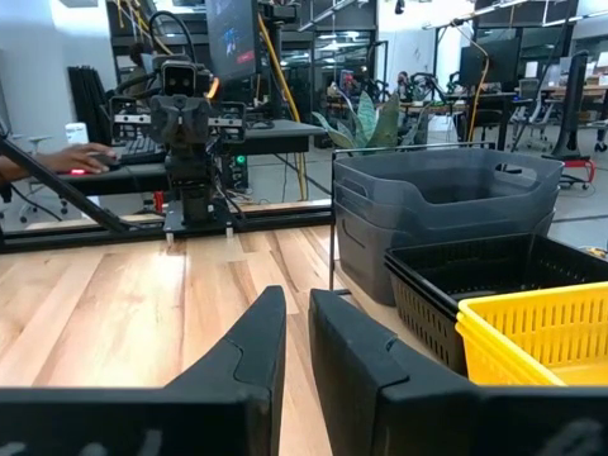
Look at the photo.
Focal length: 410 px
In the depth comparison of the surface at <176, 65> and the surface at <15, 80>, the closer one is the surface at <176, 65>.
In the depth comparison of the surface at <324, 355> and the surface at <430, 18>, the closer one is the surface at <324, 355>.
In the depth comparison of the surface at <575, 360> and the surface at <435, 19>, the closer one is the surface at <575, 360>.
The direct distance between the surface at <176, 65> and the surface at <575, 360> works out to 0.55 metres.
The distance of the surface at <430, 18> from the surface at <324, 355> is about 5.09 metres.
